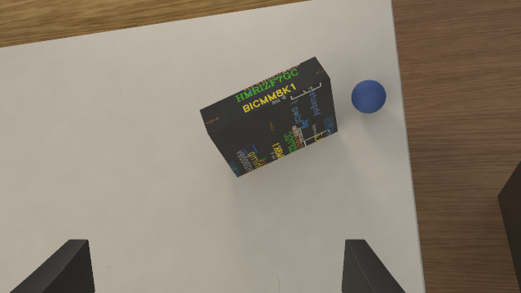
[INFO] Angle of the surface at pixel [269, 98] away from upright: 90°
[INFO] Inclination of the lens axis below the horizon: 55°
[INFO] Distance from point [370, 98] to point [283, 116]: 0.115m
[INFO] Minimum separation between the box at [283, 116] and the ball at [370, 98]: 0.031m
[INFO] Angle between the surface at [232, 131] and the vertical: 0°
